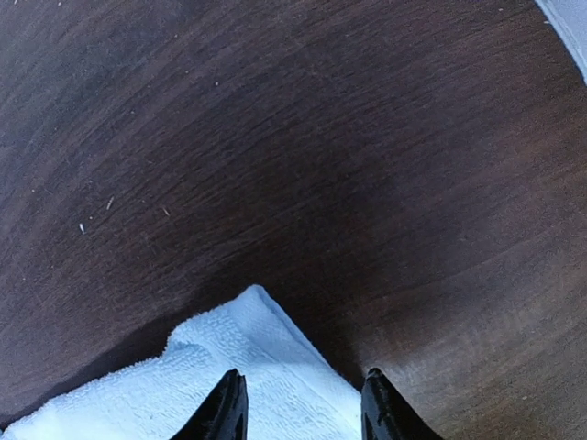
How far the fingers are from the towel at (300,401) in meters? Digits only. 0.023
